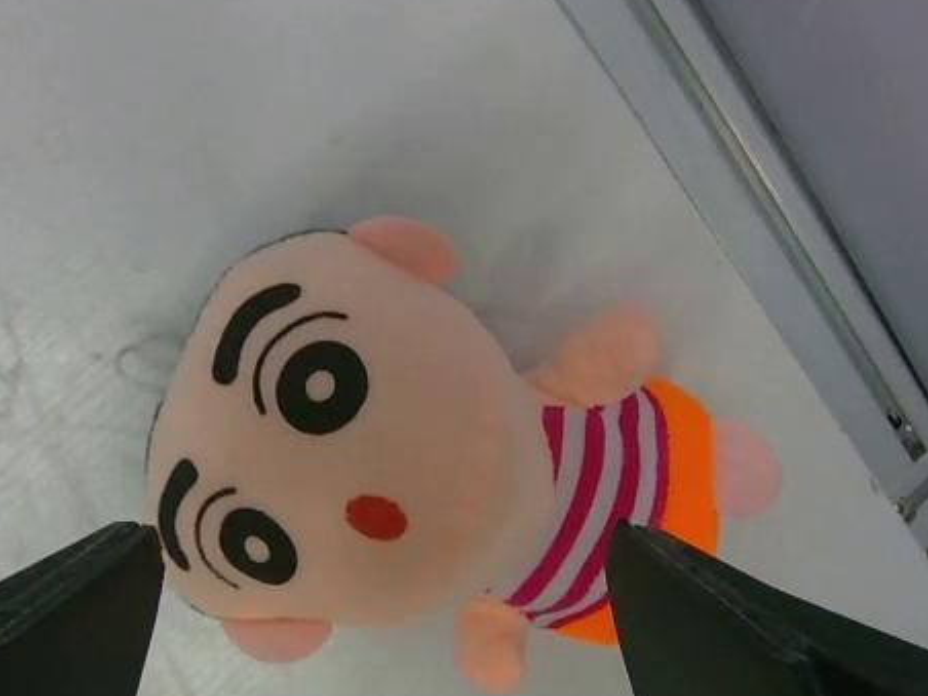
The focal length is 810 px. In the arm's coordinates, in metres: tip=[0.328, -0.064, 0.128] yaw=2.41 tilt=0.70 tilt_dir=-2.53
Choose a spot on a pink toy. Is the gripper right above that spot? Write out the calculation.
Pink toy: at (358, 467)
Where the gripper would land: (340, 481)
Offset right in the picture ≈ 0.004 m
Offset up in the picture ≈ 0.003 m
Picture right, in the arm's axes = (cos(yaw), sin(yaw)) = (cos(2.41), sin(2.41)) = (-0.744, 0.668)
Picture up, in the arm's axes = (-sin(yaw), cos(yaw)) = (-0.668, -0.744)
Move = offset right · picture right + offset up · picture up = 0.004 · (-0.744, 0.668) + 0.003 · (-0.668, -0.744) = (-0.005, 0.000) m
New position = tip + move = (0.328, -0.064) + (-0.005, 0.000) = (0.323, -0.064) m
Length of the move = √((-0.005)² + 0.000²) = 0.005 m
Lined up (within 0.02 m)? 0.005 < 0.02, so yes
